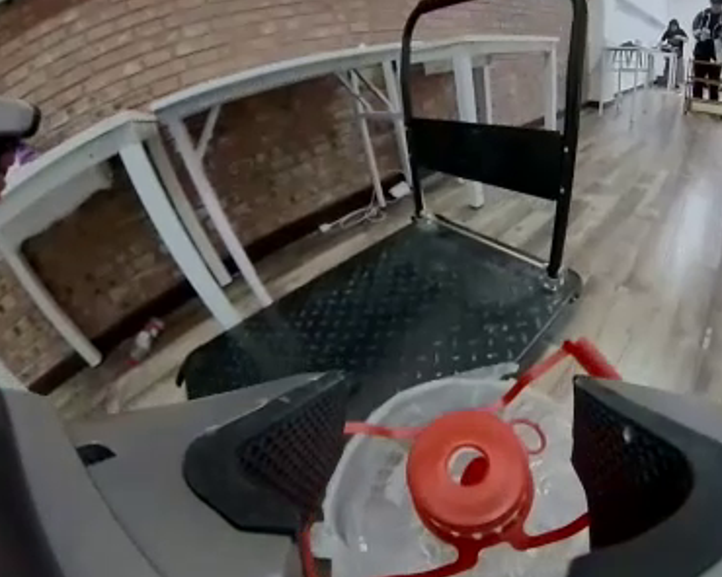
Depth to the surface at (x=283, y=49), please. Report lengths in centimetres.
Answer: 104.5cm from the camera.
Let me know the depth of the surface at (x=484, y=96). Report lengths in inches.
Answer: About 56.8in.
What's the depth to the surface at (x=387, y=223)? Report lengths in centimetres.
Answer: Approximately 138.8cm.
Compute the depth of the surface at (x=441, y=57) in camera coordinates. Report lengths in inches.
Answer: I'd estimate 35.7in.
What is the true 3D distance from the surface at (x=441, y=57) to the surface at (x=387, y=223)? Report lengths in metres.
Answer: 0.780m or so.
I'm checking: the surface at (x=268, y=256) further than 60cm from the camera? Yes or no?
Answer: Yes.
